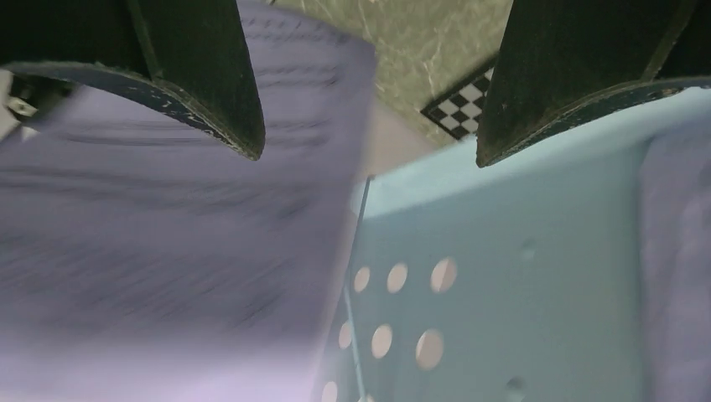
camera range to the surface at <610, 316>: 13.5 cm.
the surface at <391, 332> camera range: 22.7 cm.
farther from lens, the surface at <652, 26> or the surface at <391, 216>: The surface at <391, 216>.
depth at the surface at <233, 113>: 11.1 cm.
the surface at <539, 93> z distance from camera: 9.8 cm.
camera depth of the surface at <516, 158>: 20.2 cm.
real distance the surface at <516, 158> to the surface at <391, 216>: 10.8 cm.
